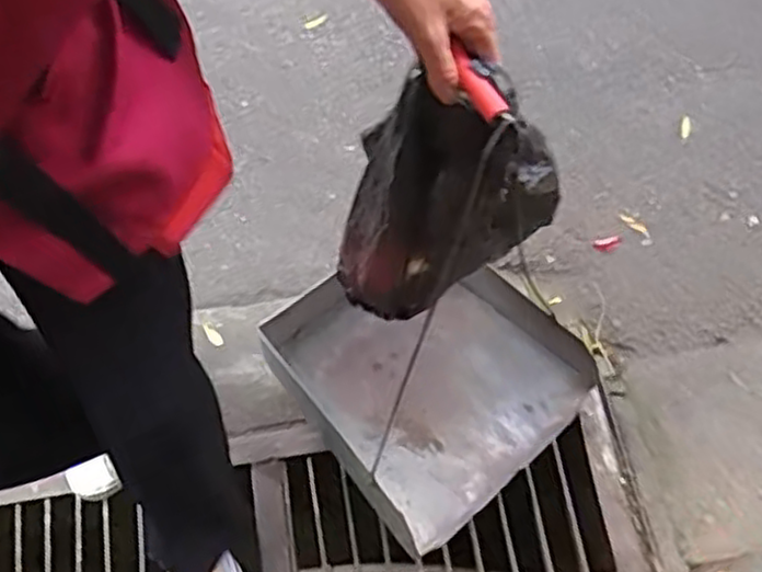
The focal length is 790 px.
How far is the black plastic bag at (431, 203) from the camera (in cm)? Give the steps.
Edge pixels: (415, 66), (415, 316)
Real size: about 23.4 cm
Size in pixels = 316 - 66 = 250 px
Depth = focal length * real size / size in pixels = 790 * 23.4 / 250 = 73.9 cm
